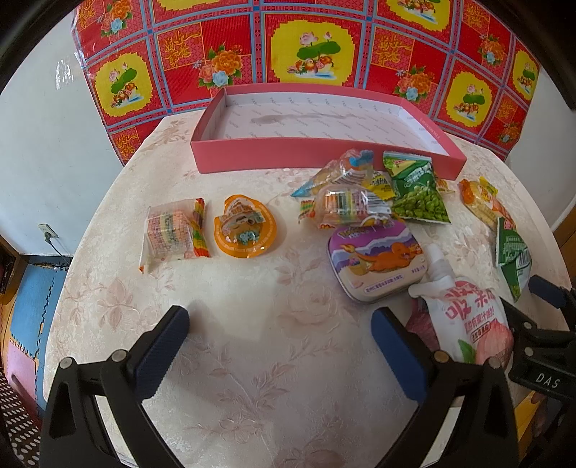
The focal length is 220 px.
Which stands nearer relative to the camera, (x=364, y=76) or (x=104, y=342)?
(x=104, y=342)

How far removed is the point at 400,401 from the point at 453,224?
15.1cm

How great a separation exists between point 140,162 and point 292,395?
0.818 ft

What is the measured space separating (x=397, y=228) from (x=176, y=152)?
219mm

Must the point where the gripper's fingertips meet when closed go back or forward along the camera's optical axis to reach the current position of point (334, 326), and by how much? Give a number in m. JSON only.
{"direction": "back", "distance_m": 0.022}

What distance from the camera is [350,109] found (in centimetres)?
26.4

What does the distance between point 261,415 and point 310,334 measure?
0.050 m

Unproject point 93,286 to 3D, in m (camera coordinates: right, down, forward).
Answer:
(-0.134, 0.030, 0.116)

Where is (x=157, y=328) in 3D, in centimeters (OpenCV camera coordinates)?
(-5.3, 3.7, 8.1)

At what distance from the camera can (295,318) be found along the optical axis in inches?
4.41

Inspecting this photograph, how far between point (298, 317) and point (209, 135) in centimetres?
19.7

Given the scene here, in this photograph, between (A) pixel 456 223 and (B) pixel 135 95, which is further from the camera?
(B) pixel 135 95

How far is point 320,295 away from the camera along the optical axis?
0.119 m

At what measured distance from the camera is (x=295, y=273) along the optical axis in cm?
12.6

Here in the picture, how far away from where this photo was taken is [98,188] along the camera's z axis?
1.307ft

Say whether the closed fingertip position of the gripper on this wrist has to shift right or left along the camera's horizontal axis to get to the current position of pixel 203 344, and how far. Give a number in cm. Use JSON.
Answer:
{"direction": "left", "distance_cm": 3.9}

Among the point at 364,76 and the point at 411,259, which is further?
the point at 364,76

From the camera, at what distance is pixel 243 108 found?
0.845 feet

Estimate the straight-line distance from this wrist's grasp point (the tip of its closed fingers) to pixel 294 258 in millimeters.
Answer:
29

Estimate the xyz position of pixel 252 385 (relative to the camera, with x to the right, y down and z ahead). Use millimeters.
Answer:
(-13, 69, 92)

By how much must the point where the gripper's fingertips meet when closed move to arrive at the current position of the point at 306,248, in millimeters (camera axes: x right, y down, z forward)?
(17, -33, 5)

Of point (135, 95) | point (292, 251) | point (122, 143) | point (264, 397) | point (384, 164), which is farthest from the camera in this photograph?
point (122, 143)

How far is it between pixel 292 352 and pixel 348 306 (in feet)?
0.130

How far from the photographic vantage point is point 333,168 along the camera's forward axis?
0.135 m

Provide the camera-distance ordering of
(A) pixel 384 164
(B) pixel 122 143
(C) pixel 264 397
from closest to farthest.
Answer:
(C) pixel 264 397 → (A) pixel 384 164 → (B) pixel 122 143

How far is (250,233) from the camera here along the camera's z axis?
12.4cm

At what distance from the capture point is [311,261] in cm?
13.0
